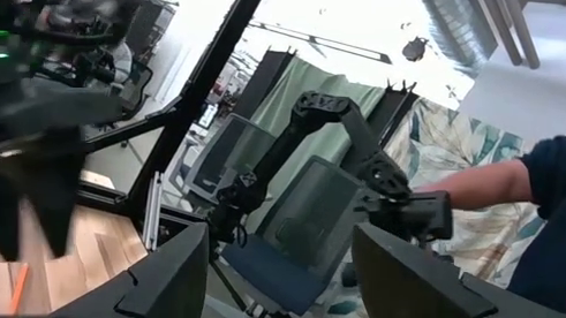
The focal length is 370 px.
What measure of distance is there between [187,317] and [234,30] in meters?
0.679

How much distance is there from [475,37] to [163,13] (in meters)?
3.347

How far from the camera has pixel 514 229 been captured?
1961 millimetres

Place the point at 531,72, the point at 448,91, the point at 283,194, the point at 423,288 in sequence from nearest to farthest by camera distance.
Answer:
the point at 423,288 → the point at 283,194 → the point at 531,72 → the point at 448,91

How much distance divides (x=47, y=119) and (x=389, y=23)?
13.882ft

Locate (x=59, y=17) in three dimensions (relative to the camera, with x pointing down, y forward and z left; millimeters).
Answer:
(-82, 210, 130)

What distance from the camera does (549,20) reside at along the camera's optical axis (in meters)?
3.273

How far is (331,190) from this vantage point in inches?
86.65

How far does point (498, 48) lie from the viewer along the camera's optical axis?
140.32 inches

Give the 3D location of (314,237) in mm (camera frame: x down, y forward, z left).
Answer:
(461, 2173, -176)

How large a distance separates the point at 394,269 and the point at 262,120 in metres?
3.069

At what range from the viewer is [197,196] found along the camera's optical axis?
2.715 meters

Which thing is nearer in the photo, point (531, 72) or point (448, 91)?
point (531, 72)

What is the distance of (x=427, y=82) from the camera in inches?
157.40

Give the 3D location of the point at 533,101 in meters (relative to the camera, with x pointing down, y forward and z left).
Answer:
(-0.452, 3.161, -1.995)

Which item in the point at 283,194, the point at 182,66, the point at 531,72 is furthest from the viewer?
the point at 182,66

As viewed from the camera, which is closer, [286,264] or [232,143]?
[286,264]

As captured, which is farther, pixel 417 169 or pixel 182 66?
pixel 182 66

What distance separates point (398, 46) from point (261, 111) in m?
1.873

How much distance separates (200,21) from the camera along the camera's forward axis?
4465mm

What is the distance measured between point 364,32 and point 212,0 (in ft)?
5.921

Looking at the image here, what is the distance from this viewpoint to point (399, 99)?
2416 mm

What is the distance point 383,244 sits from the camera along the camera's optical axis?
0.090 m
